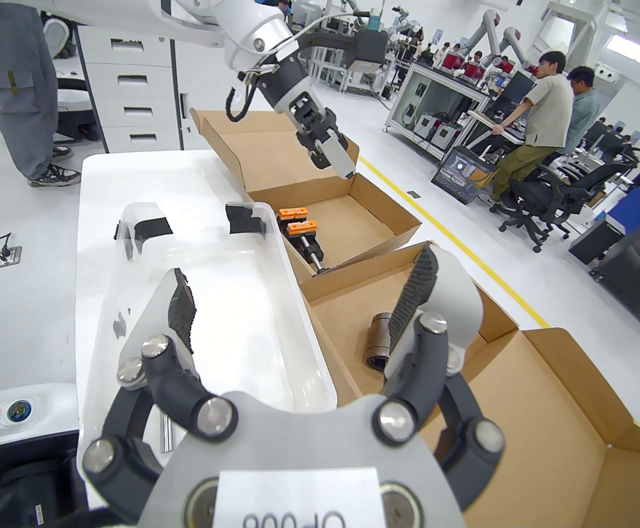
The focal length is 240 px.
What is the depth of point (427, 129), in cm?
304.9
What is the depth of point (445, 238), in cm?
204.2
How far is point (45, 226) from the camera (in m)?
1.16
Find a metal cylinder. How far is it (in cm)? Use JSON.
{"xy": [378, 341], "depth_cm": 32.3}
